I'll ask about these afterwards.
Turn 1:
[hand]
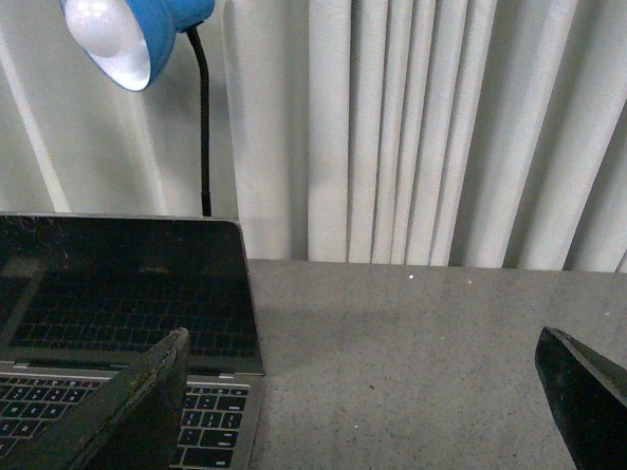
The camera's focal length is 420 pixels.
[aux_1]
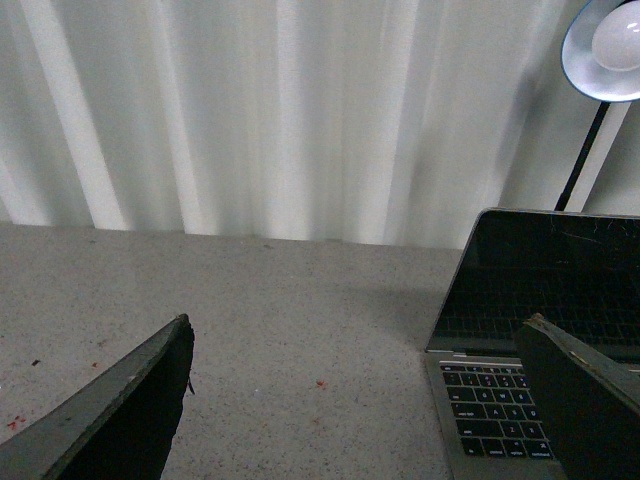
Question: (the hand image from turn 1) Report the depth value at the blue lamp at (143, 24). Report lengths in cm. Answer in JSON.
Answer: {"result_cm": 34.6}

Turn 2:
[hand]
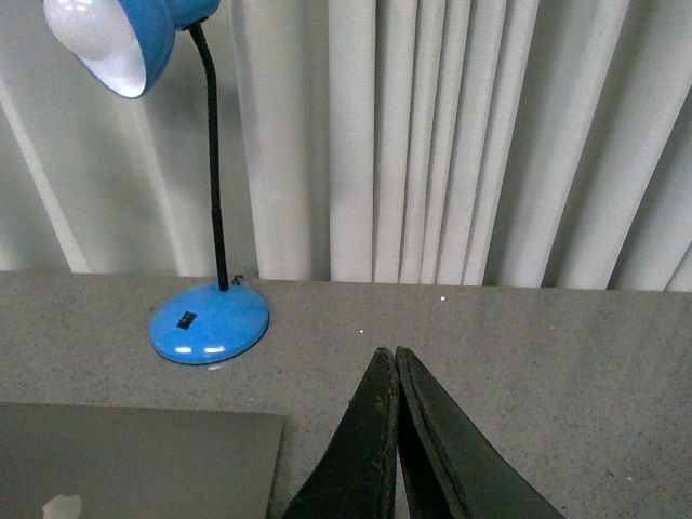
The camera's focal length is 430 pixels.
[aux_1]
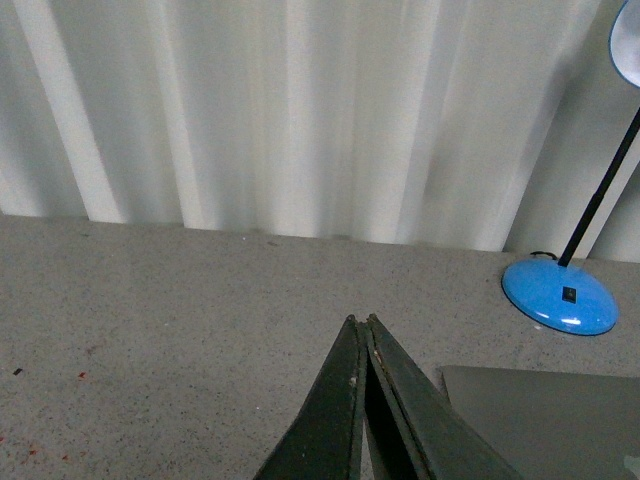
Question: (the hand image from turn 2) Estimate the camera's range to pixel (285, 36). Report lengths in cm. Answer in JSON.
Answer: {"result_cm": 43.9}

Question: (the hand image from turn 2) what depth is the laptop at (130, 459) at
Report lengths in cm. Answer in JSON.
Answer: {"result_cm": 35.9}

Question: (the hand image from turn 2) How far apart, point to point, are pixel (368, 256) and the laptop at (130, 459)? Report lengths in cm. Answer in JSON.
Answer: {"result_cm": 35.3}

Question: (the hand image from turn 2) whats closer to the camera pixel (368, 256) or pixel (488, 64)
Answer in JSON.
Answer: {"result": "pixel (488, 64)"}

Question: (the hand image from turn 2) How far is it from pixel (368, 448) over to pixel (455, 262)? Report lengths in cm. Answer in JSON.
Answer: {"result_cm": 53.2}

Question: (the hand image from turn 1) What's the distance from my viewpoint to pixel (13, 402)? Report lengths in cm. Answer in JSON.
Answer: {"result_cm": 40.8}

